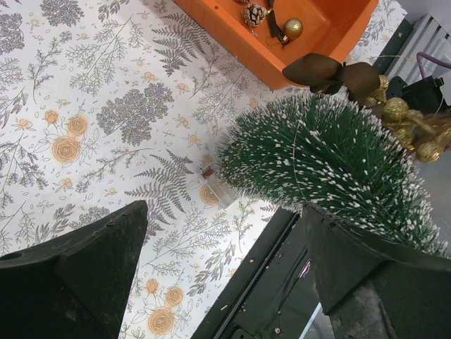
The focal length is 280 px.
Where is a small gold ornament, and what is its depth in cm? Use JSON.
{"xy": [293, 27], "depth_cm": 51.3}
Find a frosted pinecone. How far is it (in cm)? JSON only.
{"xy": [254, 14], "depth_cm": 49.5}
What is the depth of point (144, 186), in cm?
44.3
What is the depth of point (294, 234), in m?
0.502
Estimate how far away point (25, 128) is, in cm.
40.8
